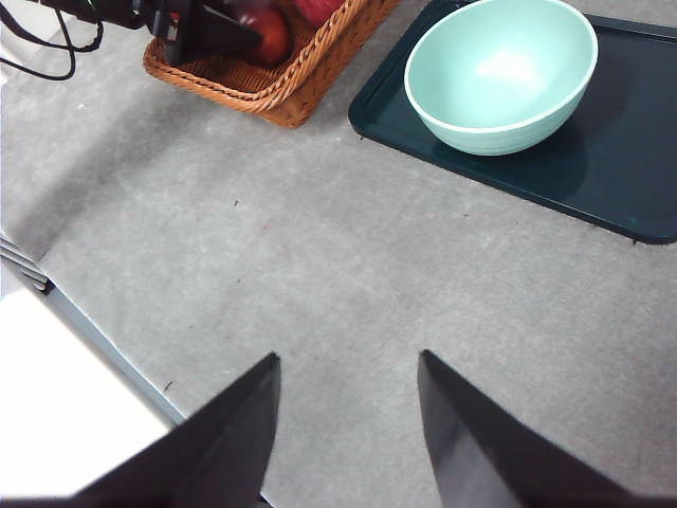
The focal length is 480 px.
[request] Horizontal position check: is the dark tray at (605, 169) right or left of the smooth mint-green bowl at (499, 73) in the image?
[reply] right
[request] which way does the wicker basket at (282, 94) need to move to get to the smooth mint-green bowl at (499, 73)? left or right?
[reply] right
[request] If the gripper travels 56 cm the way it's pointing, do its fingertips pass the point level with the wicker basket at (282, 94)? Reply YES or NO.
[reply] YES
